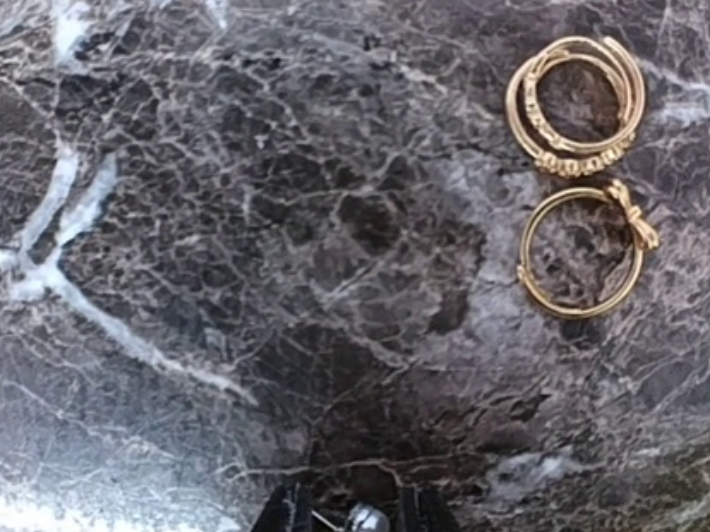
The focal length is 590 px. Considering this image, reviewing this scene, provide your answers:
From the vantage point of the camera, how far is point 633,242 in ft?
0.306

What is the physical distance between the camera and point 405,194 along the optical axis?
0.318ft

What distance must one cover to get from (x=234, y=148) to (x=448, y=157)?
36mm

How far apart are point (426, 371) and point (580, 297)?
29mm

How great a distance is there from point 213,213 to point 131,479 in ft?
0.176

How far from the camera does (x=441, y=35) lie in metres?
0.095

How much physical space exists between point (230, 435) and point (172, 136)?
0.177 ft

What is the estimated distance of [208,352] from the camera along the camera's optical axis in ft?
0.329

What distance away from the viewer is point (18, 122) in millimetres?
100

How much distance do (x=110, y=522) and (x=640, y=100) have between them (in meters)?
0.125

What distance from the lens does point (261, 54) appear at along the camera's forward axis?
0.317ft

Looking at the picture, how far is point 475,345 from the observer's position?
9.8 centimetres

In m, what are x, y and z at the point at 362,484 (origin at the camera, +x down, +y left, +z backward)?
(0.039, -0.001, -0.100)

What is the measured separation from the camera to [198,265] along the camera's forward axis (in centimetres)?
9.9

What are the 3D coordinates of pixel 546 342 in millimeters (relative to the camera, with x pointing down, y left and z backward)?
(13, -33, -97)

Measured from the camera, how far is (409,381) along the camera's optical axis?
0.099 meters

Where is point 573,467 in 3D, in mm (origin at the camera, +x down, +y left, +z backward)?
(37, -39, -98)

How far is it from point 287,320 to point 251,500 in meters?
0.035
